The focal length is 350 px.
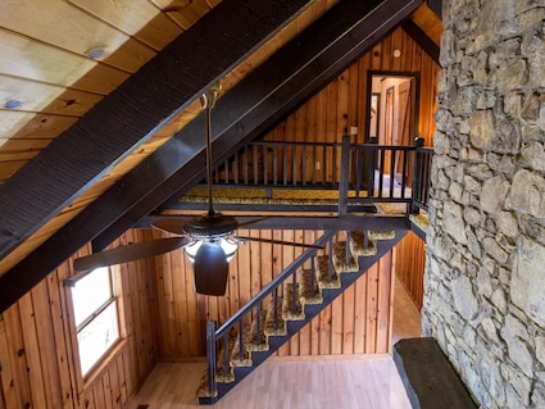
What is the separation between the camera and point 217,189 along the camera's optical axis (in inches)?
212

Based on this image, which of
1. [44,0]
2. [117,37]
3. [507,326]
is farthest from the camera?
[507,326]

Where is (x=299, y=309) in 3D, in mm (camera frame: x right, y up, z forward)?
(417, -1468, 5066)

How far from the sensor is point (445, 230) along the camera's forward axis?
2121mm

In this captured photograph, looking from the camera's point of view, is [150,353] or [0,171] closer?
[0,171]

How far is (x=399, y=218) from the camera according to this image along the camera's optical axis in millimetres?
3974

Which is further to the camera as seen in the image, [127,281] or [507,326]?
[127,281]

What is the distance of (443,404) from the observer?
1.85 m

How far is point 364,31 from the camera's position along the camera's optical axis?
10.8 ft

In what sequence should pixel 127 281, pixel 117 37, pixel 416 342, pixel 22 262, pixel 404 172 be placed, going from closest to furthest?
pixel 117 37 → pixel 416 342 → pixel 22 262 → pixel 404 172 → pixel 127 281

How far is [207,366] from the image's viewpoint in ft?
18.8

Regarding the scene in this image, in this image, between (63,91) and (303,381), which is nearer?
(63,91)

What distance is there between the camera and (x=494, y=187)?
1.57m

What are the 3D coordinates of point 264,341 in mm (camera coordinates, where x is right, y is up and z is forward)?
(-63, -1937, 5222)

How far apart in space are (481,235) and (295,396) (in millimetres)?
4459

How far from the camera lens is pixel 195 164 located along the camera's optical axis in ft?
13.7

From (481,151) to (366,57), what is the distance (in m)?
4.59

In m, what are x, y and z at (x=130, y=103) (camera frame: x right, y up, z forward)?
(-0.52, 0.39, 1.41)

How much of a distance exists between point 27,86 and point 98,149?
0.95 ft

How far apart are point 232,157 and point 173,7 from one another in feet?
14.7

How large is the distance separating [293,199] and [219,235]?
3.22 metres

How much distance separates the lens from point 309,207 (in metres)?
4.77

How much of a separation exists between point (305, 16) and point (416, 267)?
21.6 feet
